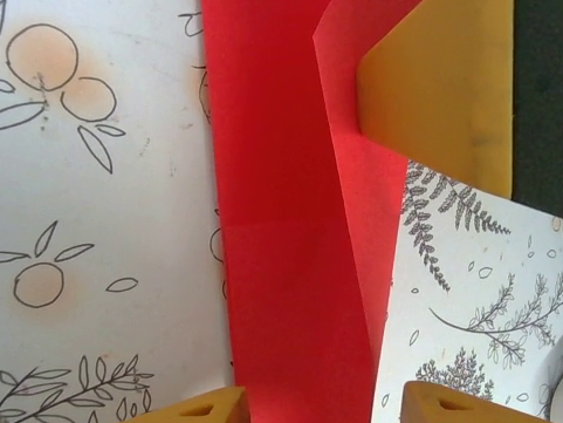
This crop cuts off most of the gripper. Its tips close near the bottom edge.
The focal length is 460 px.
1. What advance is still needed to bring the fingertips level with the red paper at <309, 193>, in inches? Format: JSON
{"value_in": 1.4}
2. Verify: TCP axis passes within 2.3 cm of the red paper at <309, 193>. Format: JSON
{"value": false}
